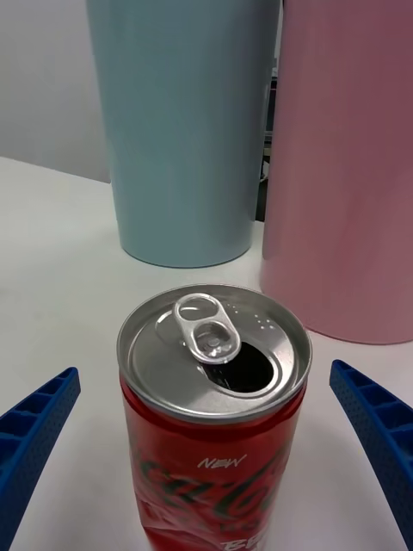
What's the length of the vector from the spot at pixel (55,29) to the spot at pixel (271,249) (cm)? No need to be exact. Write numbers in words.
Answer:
One hundred forty-nine centimetres
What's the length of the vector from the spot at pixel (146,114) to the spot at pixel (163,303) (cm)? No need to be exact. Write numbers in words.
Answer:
Twenty centimetres
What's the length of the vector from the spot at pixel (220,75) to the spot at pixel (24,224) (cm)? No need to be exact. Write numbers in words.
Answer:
Thirty centimetres
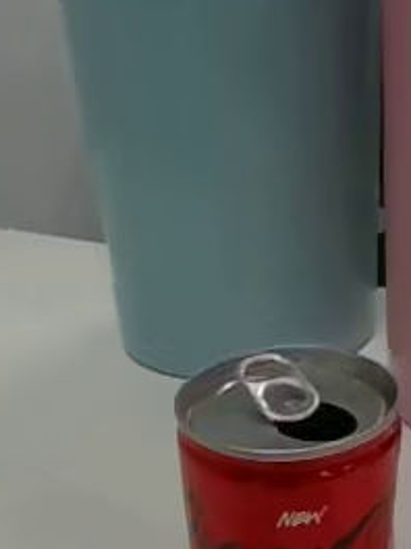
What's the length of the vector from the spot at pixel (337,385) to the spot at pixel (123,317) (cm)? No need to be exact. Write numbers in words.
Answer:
Twenty-seven centimetres
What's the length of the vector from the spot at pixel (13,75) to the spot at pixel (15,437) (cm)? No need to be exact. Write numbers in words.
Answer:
One hundred forty-seven centimetres
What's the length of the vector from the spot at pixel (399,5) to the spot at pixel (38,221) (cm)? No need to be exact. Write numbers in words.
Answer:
One hundred fifty-eight centimetres
